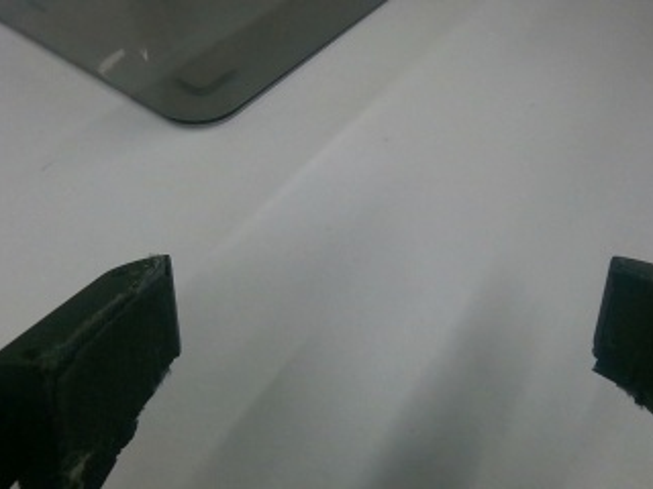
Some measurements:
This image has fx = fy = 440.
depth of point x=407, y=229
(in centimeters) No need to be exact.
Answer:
16 cm.
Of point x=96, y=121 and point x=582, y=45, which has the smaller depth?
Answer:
Point x=96, y=121.
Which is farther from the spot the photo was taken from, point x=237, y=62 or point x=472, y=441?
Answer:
Point x=237, y=62.
